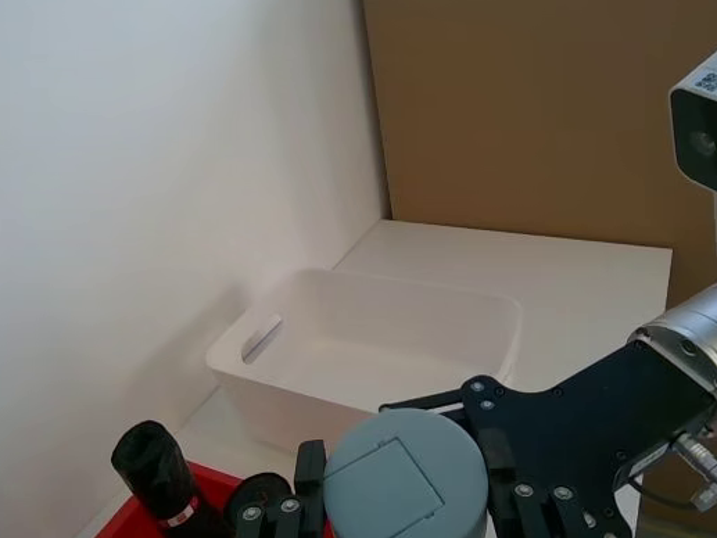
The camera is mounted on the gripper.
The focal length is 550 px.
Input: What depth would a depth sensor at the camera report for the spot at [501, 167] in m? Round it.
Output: 0.86
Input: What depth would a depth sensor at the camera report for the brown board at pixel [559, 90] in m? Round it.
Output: 0.76
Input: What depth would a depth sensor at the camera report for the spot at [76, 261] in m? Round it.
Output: 0.52
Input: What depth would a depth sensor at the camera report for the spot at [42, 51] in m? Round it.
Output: 0.47
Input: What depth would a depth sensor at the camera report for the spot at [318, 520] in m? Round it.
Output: 0.16
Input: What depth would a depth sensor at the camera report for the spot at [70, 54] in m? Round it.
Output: 0.49
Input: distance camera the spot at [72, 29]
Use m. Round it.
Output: 0.49
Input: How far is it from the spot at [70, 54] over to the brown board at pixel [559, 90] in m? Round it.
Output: 0.60
